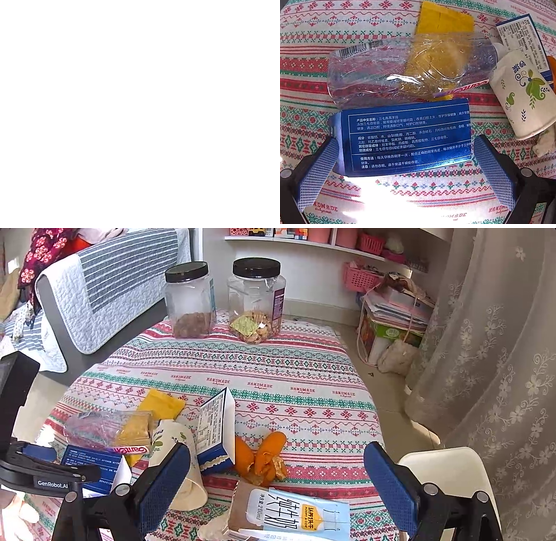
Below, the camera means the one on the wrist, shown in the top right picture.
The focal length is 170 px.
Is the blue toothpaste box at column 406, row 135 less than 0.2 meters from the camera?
yes
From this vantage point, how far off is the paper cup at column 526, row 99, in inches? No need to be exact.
5 inches
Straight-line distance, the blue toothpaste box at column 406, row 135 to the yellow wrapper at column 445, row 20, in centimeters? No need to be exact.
16 centimeters
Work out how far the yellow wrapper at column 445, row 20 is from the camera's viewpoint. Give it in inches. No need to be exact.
8 inches
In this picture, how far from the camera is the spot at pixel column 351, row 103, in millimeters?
131 millimeters
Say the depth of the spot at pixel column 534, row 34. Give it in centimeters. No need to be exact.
16 centimeters
